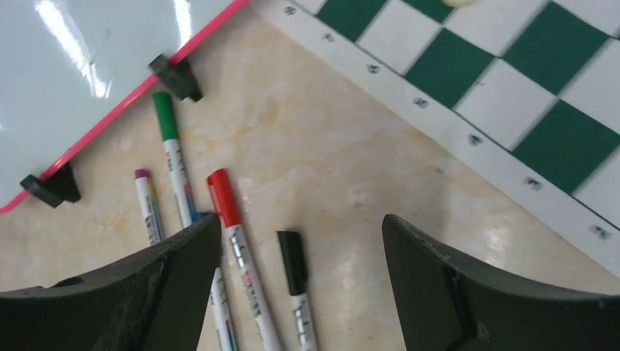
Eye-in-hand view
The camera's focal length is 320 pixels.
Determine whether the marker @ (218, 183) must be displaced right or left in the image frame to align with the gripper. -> right
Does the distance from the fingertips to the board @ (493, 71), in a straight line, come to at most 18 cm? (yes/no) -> yes
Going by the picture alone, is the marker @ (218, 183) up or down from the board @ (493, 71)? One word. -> down
